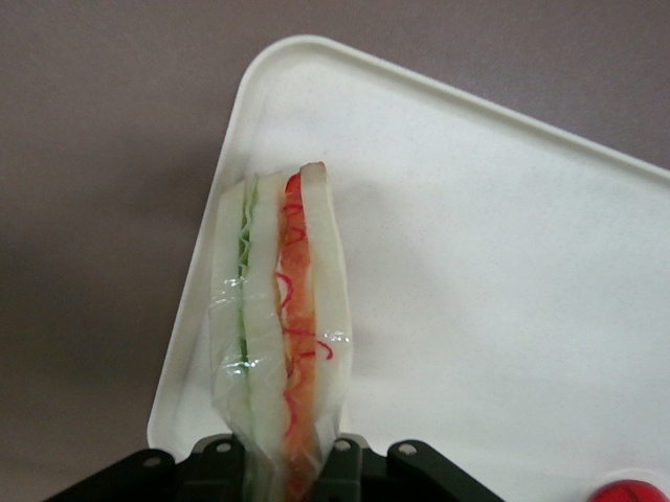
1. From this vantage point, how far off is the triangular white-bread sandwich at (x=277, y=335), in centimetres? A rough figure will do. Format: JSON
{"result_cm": 13}
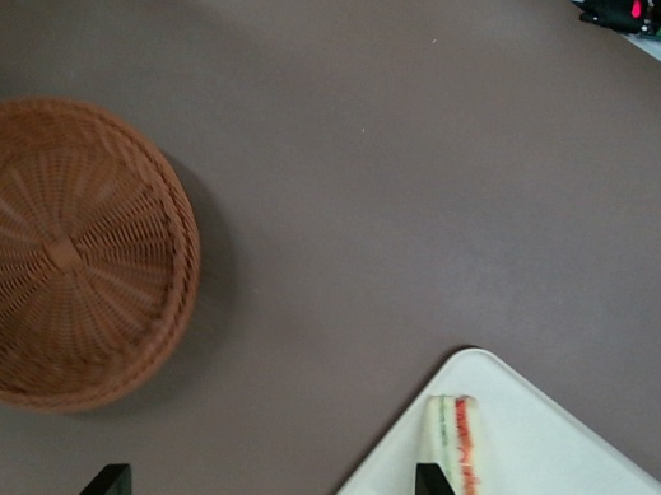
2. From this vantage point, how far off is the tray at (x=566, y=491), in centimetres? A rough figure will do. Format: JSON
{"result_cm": 50}
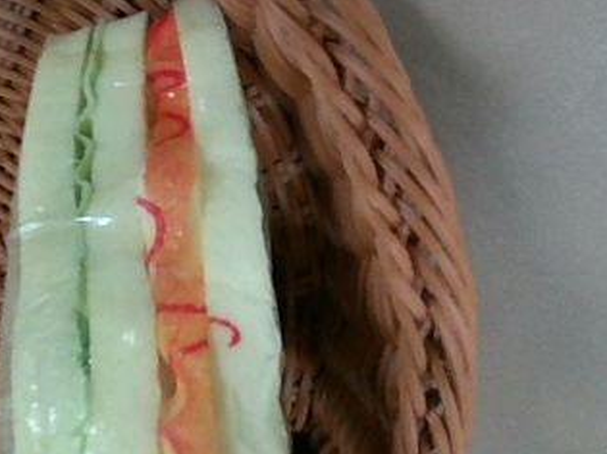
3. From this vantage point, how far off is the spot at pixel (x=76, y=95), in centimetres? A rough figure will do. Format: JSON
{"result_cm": 15}
